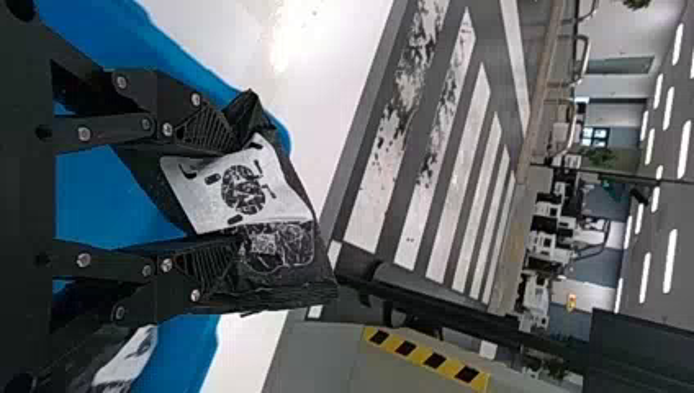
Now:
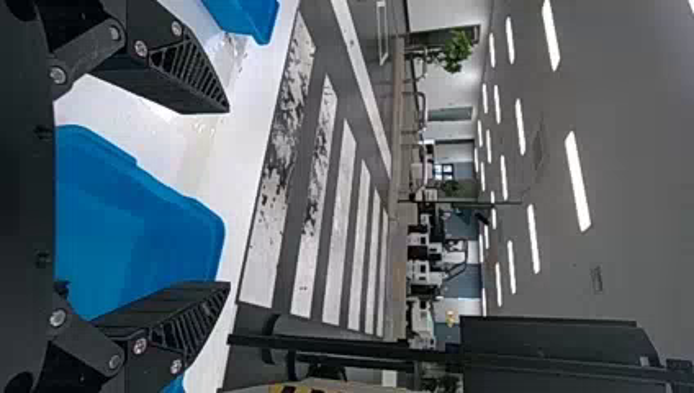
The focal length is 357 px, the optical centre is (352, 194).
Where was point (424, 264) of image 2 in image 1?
[550, 238]
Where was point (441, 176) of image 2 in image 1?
[589, 141]
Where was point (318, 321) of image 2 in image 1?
[421, 276]
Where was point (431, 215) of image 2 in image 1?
[568, 185]
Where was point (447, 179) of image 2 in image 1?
[598, 145]
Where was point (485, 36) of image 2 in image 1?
out of view
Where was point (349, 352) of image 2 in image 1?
[450, 318]
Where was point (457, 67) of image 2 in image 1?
[643, 2]
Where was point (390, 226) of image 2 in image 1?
[516, 190]
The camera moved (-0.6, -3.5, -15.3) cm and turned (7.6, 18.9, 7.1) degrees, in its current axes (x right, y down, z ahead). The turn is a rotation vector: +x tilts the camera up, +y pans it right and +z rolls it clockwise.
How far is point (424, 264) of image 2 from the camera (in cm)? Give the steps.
In image 1: (550, 238)
Lens distortion: small
With the camera's turn undone = (550, 238) rotated by (-7.6, -18.9, -7.1) degrees = (424, 264)
Disparity in x = 424 − 424 = 0 px, too small to triangulate
Depth by eye ≈ 958.9 cm
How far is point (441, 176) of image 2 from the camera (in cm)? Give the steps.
In image 1: (589, 141)
Lens distortion: small
With the camera's turn undone = (589, 141) rotated by (-7.6, -18.9, -7.1) degrees = (440, 175)
Disparity in x = 440 − 441 = -1 px, too small to triangulate
Depth by eye ≈ 1106.2 cm
